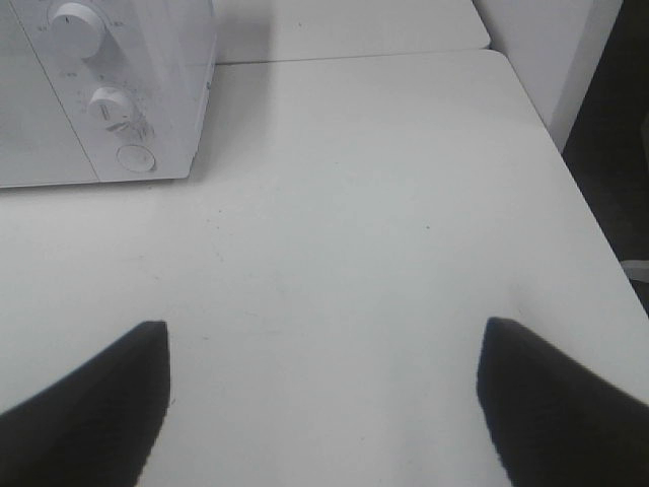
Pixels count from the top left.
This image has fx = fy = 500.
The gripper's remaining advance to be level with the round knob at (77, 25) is 31.7 centimeters.
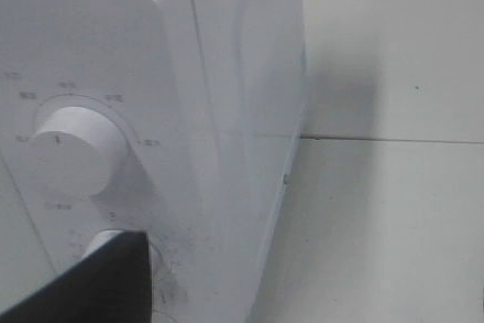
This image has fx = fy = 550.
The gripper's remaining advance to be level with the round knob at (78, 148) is 11.2 centimeters.
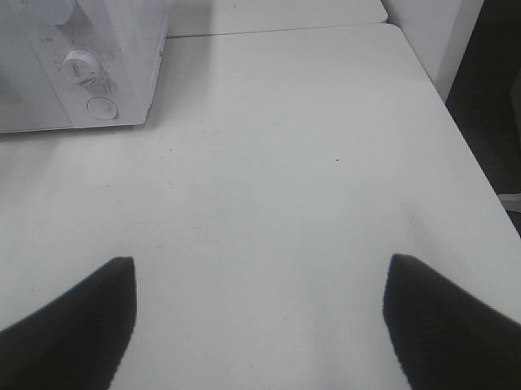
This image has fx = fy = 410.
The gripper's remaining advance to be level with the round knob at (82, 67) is 35.9 centimeters.
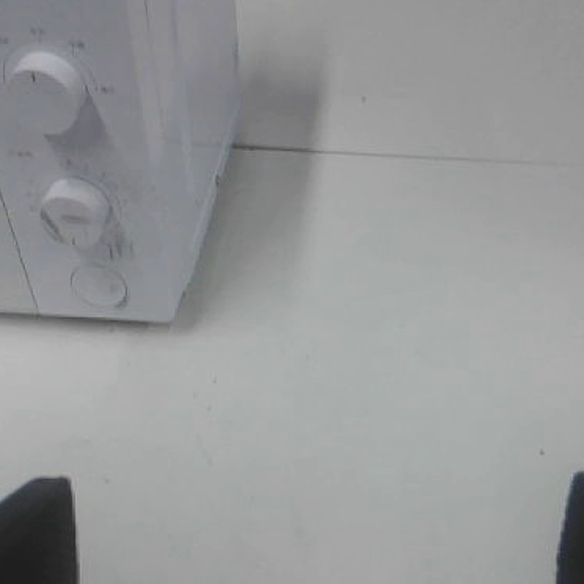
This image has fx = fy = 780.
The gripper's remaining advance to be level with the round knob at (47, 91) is 31.4 centimeters.
